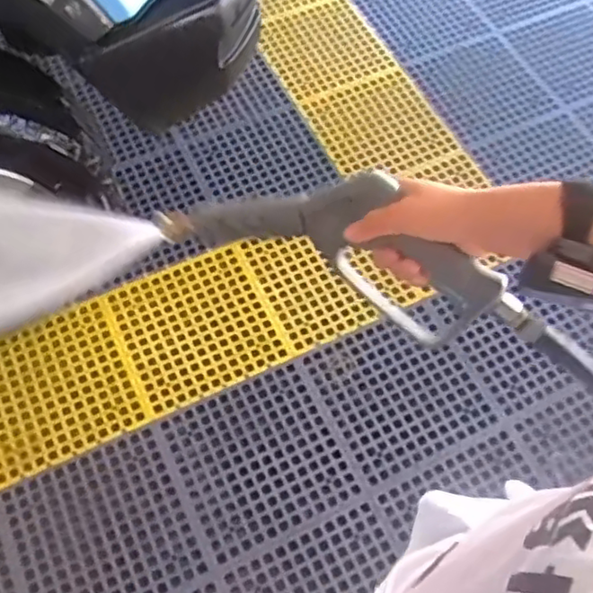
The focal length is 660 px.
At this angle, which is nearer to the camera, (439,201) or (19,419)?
(439,201)

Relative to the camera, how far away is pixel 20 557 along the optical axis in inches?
59.36

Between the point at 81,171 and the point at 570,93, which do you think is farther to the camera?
the point at 570,93

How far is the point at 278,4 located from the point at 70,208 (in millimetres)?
1668

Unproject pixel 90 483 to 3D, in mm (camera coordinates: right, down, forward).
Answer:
(-495, 450, 1591)

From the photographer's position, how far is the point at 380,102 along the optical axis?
83.03 inches

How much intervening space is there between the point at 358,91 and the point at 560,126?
631 mm

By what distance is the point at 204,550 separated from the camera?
151.7 centimetres

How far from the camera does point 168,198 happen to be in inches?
75.65

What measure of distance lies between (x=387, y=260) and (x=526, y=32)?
6.326 feet

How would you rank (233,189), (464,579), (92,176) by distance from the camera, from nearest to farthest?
(464,579)
(92,176)
(233,189)

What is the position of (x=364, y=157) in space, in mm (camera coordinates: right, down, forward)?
(206, -421, 2017)

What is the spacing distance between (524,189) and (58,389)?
4.638 feet

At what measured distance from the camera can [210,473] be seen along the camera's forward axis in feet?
5.282

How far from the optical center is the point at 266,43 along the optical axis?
2.159 metres

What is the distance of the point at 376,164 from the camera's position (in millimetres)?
2026

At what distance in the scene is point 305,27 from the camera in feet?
7.291

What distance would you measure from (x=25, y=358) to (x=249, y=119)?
0.955 metres

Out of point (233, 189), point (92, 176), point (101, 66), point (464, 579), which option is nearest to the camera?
point (464, 579)

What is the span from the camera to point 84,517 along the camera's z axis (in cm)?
155.6

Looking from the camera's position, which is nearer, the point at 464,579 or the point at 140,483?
the point at 464,579

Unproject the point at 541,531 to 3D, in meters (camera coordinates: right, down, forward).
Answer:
(0.124, 0.119, 0.334)

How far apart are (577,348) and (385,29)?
1.885m
